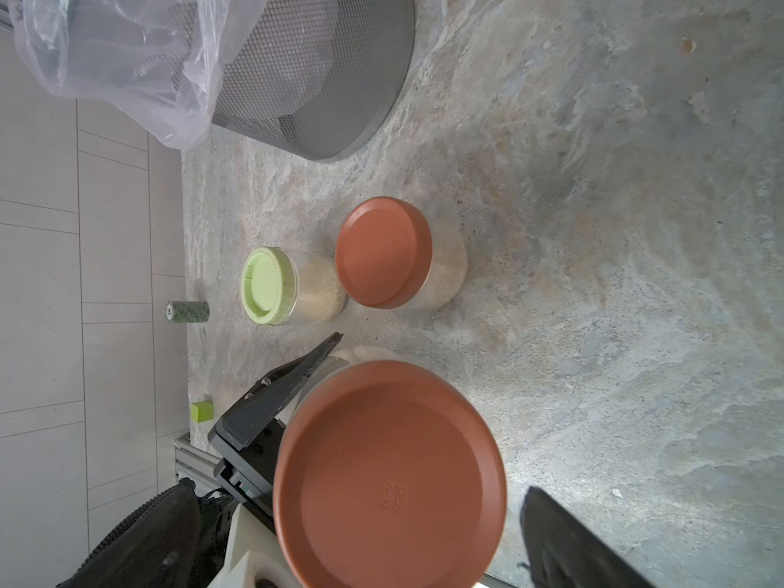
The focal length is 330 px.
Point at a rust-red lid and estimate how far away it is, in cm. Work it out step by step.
Position in the image: (390, 482)
Edge pixels: (275, 475), (504, 475)
Size in pixels = 504 - 275 = 229 px
True size ≈ 7.8 cm
Depth = focal length · true size / size in pixels = 330 · 7.8 / 229 = 11.2 cm
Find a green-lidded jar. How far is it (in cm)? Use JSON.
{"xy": [291, 290], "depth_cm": 35.3}
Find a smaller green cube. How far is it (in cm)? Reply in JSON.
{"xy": [203, 409], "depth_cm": 64.5}
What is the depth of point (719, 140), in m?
0.220
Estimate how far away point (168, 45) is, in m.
0.216
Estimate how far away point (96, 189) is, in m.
0.659
